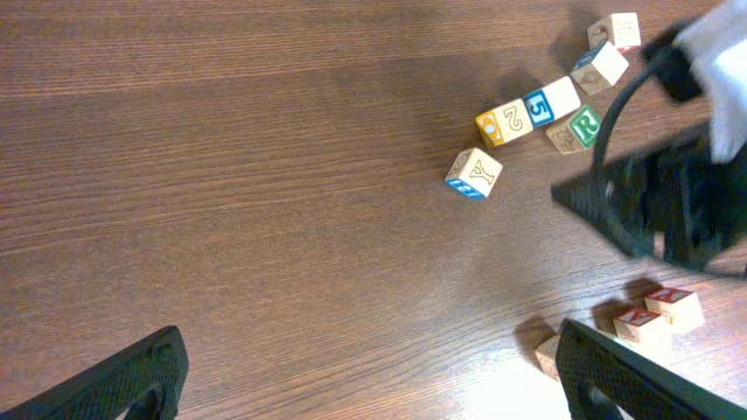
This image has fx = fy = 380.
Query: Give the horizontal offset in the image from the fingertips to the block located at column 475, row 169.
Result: right: 3.3 in
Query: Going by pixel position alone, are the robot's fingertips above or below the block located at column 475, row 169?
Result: below
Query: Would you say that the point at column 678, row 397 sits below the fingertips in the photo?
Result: yes
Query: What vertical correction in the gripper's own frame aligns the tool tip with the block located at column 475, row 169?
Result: down: 1.3 in
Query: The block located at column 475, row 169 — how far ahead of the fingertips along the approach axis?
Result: 8.8 in
